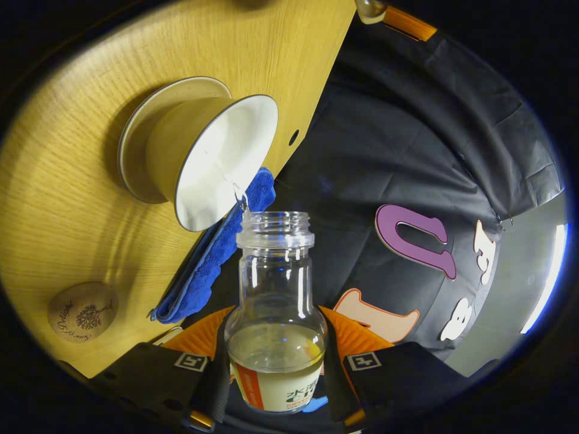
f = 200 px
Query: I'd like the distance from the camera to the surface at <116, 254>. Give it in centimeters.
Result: 11.6 centimeters.
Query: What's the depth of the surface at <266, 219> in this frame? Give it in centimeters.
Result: 9.3 centimeters.
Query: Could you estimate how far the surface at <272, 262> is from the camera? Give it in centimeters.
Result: 9.2 centimeters.
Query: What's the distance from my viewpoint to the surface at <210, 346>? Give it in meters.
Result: 0.071 meters.
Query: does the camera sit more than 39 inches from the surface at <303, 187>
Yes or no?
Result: No.
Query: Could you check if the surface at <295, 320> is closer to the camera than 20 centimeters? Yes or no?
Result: Yes.
